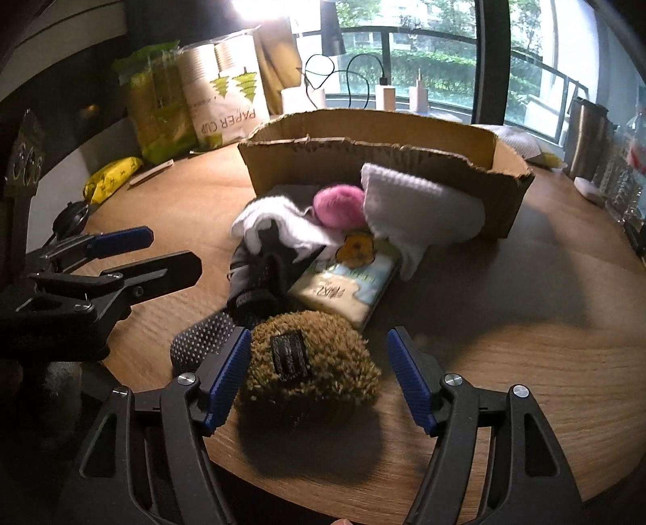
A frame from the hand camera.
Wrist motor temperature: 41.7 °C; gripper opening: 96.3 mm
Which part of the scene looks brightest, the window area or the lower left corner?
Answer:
The window area
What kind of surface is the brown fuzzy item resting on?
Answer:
A wooden tabletop
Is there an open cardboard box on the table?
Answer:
Yes, an open cardboard box is on the table.
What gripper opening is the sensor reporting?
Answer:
96.3 mm
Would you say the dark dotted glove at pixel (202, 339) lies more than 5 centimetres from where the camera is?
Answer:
Yes
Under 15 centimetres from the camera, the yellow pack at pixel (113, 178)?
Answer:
No
